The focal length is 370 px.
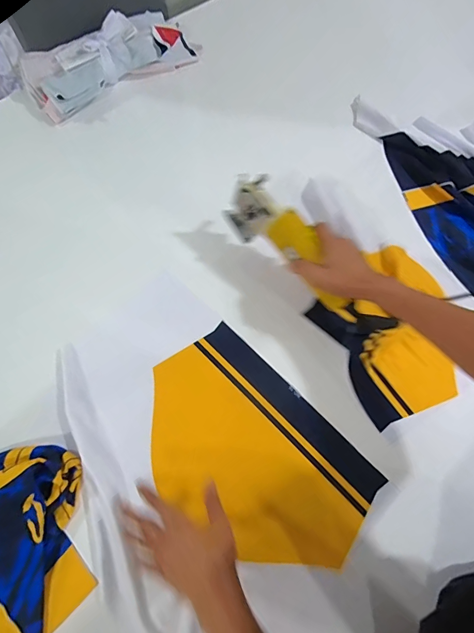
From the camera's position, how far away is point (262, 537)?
495 mm

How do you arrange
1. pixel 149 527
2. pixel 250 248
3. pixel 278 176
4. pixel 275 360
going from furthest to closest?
pixel 278 176, pixel 250 248, pixel 275 360, pixel 149 527

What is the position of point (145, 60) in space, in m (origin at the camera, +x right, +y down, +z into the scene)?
(-0.190, -0.531, 0.773)

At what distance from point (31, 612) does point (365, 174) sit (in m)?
0.858

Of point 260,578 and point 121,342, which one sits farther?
point 121,342

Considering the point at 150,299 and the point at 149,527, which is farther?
the point at 150,299

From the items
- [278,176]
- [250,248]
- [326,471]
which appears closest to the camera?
[326,471]

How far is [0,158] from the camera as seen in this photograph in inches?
29.24

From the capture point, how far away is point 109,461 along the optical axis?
1.744 ft

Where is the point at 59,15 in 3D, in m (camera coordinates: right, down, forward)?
(-0.358, -0.607, 0.752)

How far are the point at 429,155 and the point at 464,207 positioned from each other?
118 millimetres

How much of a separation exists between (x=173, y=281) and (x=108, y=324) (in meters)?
0.132

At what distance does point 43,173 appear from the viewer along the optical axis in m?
0.736

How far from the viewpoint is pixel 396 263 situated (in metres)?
0.625

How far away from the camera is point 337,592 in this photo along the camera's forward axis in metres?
0.475

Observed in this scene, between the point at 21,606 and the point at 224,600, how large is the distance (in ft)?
0.989

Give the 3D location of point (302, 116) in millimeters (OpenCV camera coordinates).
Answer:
(135, -411, 769)

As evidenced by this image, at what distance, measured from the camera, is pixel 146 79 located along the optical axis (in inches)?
31.52

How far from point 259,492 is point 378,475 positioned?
172mm

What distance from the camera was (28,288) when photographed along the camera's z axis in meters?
0.669

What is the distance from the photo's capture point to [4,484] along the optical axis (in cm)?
49.0

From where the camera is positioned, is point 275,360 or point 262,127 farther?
point 262,127

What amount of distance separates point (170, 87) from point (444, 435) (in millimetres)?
846
